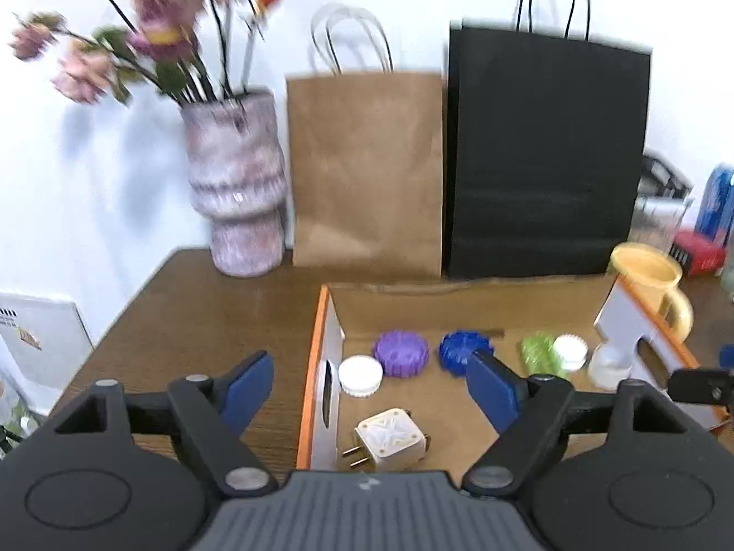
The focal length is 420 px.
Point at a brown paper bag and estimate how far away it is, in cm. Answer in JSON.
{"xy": [365, 135], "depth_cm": 51.8}
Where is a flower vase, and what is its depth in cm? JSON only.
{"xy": [238, 178], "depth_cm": 49.0}
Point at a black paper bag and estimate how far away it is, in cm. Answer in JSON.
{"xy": [545, 133], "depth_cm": 45.2}
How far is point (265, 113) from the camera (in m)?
0.49
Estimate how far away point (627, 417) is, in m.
0.07
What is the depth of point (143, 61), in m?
0.42
